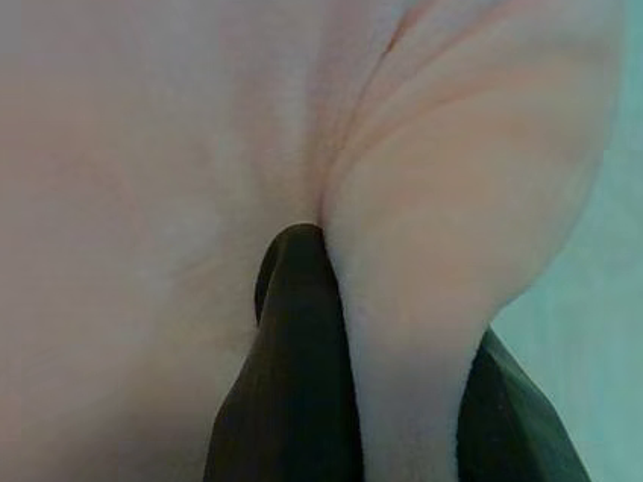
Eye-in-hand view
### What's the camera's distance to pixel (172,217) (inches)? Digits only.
3.9

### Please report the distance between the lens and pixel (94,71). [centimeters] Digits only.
10.0

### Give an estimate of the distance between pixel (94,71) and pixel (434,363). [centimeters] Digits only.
7.3

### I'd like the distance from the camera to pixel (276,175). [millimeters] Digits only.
99

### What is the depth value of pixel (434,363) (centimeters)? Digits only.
6.2

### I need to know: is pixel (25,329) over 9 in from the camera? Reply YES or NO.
NO

